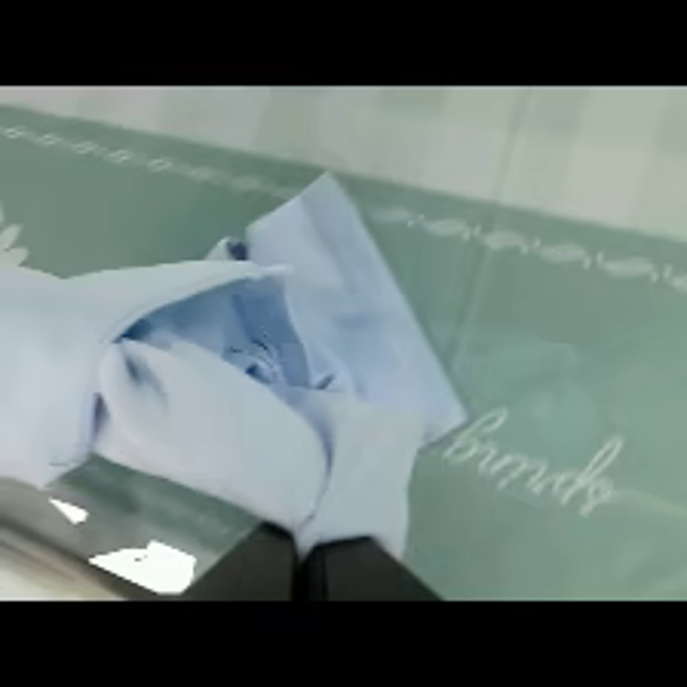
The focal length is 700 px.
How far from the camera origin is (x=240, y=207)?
46.2 cm

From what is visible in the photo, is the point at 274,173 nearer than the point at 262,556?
No

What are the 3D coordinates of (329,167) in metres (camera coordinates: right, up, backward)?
(0.020, 0.134, -0.436)

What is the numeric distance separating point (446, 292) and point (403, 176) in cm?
7.5

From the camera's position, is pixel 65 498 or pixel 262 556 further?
pixel 65 498

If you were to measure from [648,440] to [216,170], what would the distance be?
310 mm

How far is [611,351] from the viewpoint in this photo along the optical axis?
381 millimetres

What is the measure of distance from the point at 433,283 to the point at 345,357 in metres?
0.069

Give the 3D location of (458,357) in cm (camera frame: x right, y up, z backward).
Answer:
(9.4, 1.5, -41.3)

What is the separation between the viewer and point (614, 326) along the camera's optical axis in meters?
0.380

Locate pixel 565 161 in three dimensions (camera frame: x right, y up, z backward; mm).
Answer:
(146, 121, -385)

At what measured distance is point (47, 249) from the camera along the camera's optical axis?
52.7cm

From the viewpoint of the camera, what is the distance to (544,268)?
1.287 feet

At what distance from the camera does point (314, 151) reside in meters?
0.440

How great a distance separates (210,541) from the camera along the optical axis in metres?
0.441

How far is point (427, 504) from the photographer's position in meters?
0.426

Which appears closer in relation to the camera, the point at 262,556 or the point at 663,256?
the point at 262,556

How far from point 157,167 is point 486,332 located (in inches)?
9.86

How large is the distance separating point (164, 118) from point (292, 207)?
12.0 cm

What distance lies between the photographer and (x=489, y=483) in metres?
0.411

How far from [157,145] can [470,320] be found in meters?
0.246
